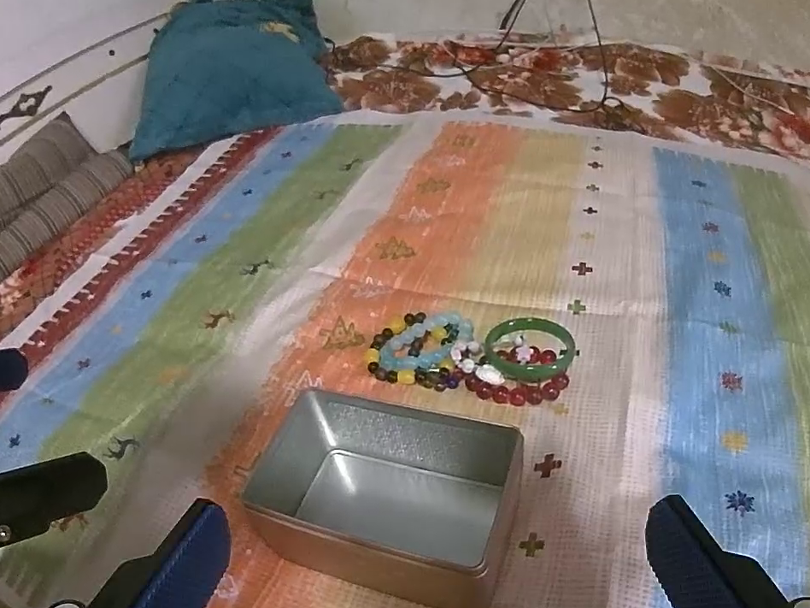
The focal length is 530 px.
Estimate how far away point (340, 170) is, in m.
0.689
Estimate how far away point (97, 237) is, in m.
0.640
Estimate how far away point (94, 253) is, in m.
0.609
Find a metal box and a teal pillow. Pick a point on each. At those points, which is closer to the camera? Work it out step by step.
Metal box: pixel (388, 498), depth ≈ 33.6 cm
Teal pillow: pixel (236, 65), depth ≈ 79.4 cm
Depths: 33.6 < 79.4
Answer: metal box
